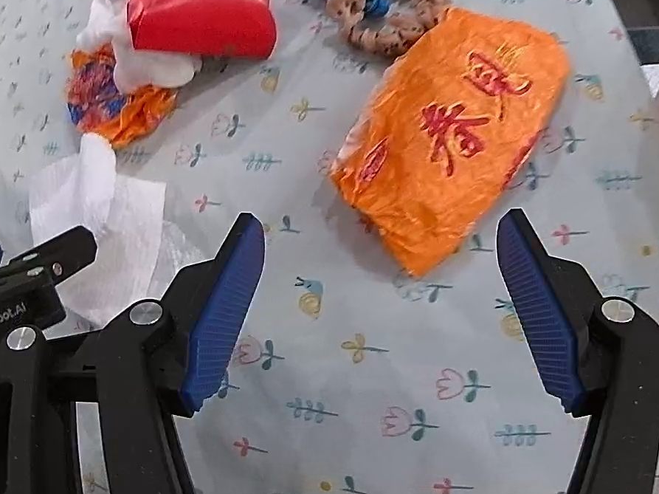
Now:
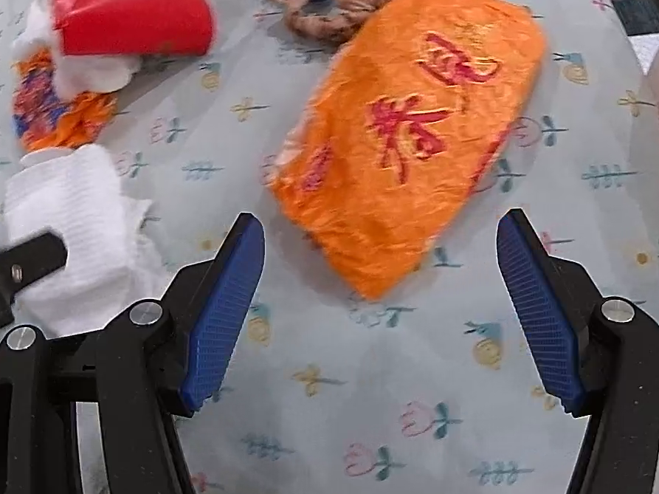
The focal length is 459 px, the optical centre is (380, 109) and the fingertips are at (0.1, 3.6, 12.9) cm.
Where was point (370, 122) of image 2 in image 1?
[423, 124]
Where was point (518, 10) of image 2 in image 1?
[547, 36]
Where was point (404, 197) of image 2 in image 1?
[450, 187]
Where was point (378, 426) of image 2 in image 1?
[416, 390]
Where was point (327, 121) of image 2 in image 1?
[384, 122]
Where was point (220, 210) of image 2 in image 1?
[278, 197]
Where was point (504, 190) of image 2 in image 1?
[531, 188]
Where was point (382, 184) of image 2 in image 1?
[433, 175]
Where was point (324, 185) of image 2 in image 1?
[379, 177]
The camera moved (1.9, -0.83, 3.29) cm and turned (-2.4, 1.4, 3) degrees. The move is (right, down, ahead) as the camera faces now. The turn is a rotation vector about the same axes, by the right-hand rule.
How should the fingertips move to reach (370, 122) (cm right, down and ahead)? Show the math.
Match in image 1: (423, 124)
Lens distortion: small
With the camera's turn undone = (423, 124) rotated by (2.4, -1.4, -3) degrees = (412, 103)
Shift in x = 412 - 370 = 42 px
Pixels from centre = 412 - 380 = 32 px
Depth = (focal length * move right - pixels from centre * move ahead) / shift = (459 * 1.9 - 32 * 3.29) / 42 = (872.1 - 105.28) / 42 = 766.82 / 42 = 18.3 cm
Right of the camera = (x - centre x) * depth / focal length = (370 - 380) * 18.3 / 459 = -0.4 cm
Down from the camera = (y - centre y) * depth / focal length = (122 - 109) * 18.3 / 459 = 0.5 cm
From the fingertips = (right, down, depth) - fingertips = (-0.4, 0.5, 18.3) - (0.1, 3.6, 12.9) = (-0.5, -3.1, 5.4) cm
Is that point where the fingertips would close? no
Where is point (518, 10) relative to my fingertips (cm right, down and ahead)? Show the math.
Match in image 1: (547, 36)
Lens distortion: too large to triangulate
Depth by eye ~ 21.2 cm
Right of the camera ~ 6.7 cm
Down from the camera ~ -4.8 cm
From the fingertips = (right, down, depth) - fingertips = (6.7, -4.8, 21.2) - (0.1, 3.6, 12.9) = (6.6, -8.4, 8.3) cm
Is that point where the fingertips would close? no
